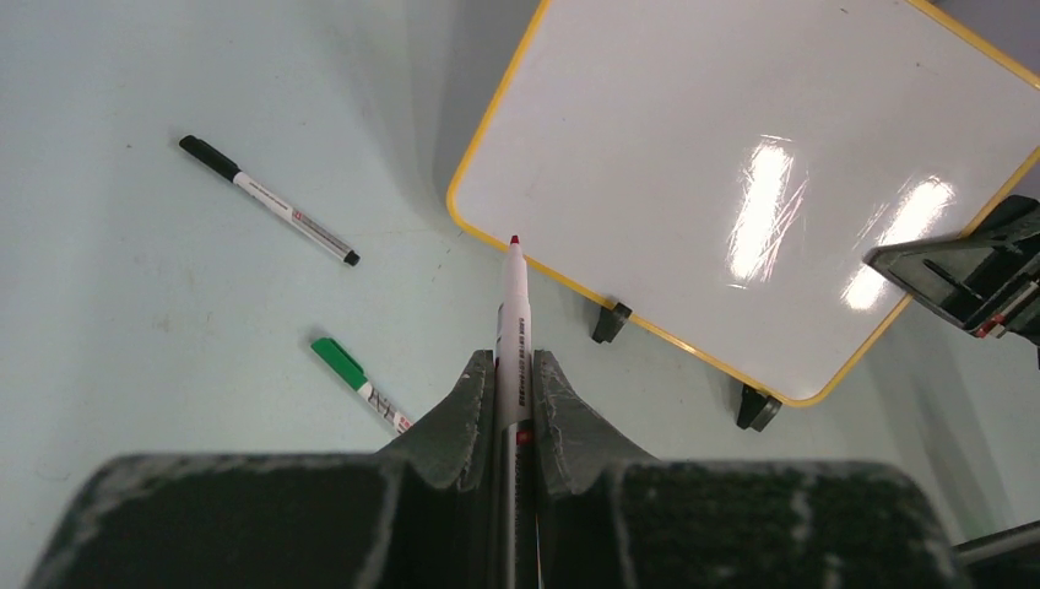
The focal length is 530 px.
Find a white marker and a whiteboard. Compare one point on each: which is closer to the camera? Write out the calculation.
White marker: pixel (514, 330), depth: about 14.8 cm
Whiteboard: pixel (724, 141), depth: about 37.0 cm
Compare the depths: 14.8 < 37.0
Closer to the camera: white marker
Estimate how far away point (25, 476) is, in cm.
27.4
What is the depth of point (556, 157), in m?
0.380
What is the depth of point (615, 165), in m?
0.379
